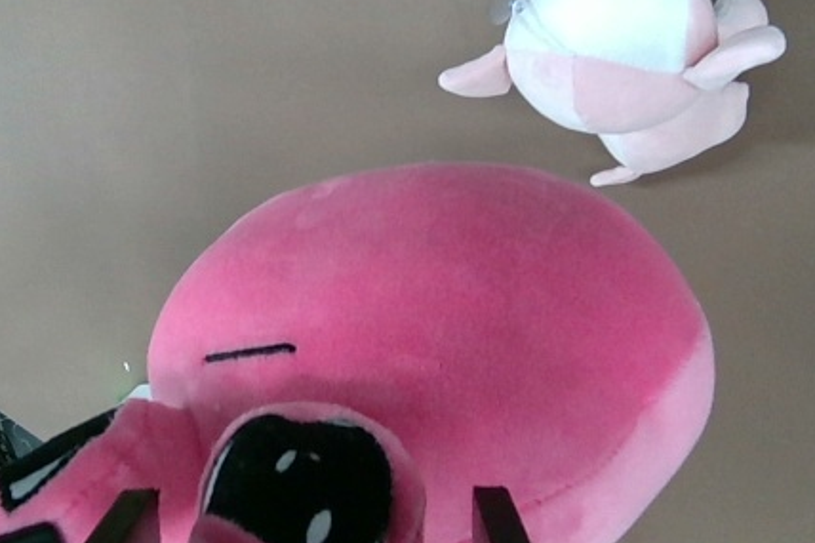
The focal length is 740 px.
The TCP must translate sideways to align with the black eye @ x=301, y=502, by 0.3 centimetres to the left.
From where the picture was taken, the black eye @ x=301, y=502 is about 16.2 centimetres away.
